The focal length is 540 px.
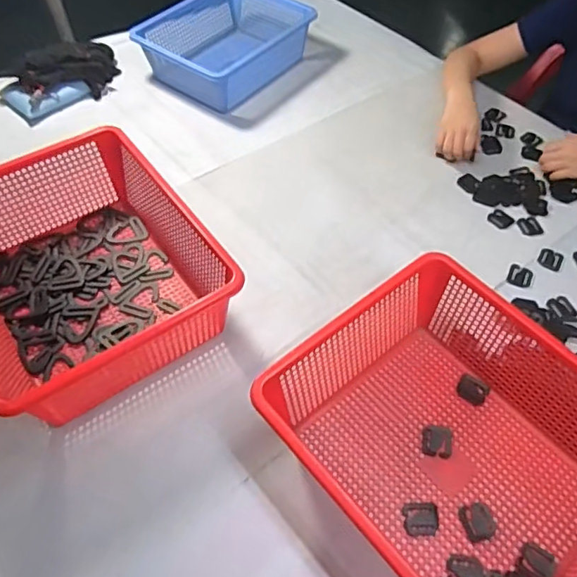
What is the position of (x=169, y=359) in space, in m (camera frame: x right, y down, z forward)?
(-0.156, 0.095, 0.730)

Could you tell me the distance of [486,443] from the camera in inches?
25.86

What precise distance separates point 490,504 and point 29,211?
29.72 inches

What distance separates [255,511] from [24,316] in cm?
41.7

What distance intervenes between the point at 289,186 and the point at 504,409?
51.1cm

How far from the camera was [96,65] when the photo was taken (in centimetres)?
106.2

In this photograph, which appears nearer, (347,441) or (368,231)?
(347,441)

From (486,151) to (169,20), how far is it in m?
0.673

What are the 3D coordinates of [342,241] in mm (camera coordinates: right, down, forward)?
(89, -76, 868)

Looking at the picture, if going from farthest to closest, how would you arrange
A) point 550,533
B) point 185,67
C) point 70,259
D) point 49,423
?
point 185,67, point 70,259, point 49,423, point 550,533

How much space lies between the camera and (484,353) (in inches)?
27.81

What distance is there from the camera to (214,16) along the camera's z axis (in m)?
1.163

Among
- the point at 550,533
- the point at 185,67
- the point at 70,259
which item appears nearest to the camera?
the point at 550,533

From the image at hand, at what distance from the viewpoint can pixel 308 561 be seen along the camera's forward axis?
581 millimetres

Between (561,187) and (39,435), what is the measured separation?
884mm

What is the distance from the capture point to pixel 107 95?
3.587 feet

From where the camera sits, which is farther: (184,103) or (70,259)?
(184,103)

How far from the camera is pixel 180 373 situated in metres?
0.726

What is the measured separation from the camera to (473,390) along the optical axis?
27.42 inches

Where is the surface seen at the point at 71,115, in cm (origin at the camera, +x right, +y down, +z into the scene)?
(-40.9, -32.8, 106.1)

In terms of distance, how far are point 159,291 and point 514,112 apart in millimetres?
756

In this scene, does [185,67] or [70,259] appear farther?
[185,67]

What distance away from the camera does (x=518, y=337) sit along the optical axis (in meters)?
0.681
